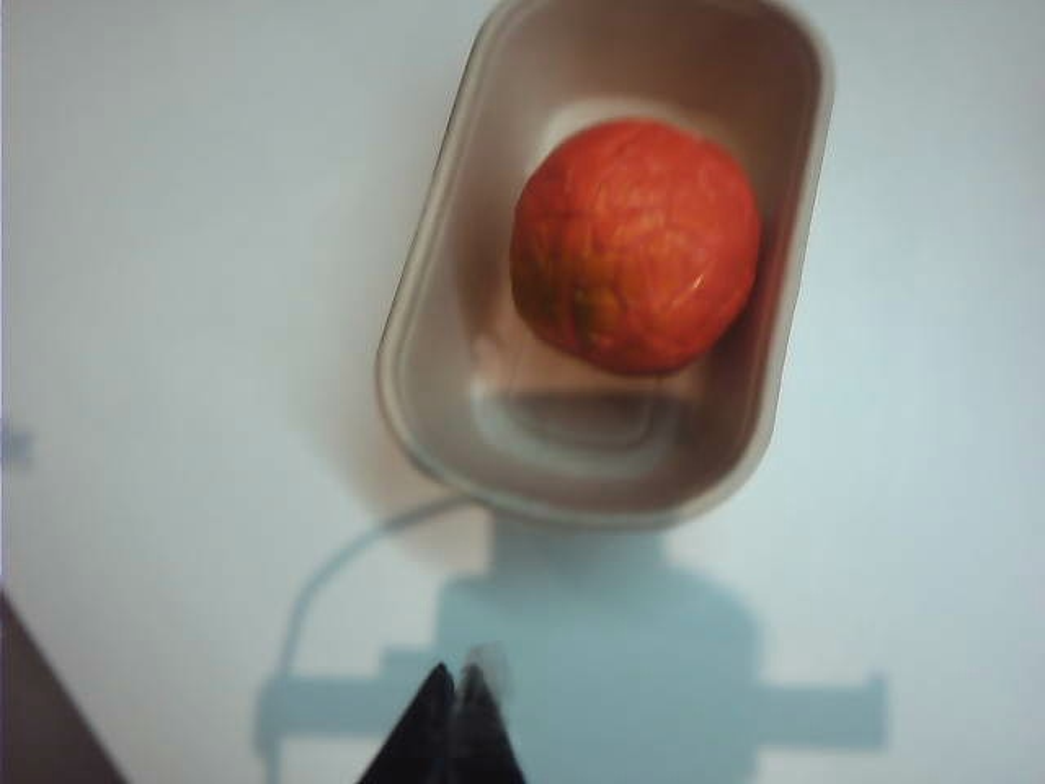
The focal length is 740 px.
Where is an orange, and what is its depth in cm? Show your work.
Pixel: (637, 229)
Edges: (518, 201), (750, 290)
Size in the image = sqrt((750 - 518)^2 + (290 - 201)^2) = 248 px
True size ≈ 7.2 cm
Distance from the camera = focal length * true size / size in the image = 740 * 7.2 / 248 = 21.5 cm
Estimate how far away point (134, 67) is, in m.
0.319
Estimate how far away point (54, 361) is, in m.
0.282
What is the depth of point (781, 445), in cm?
24.8
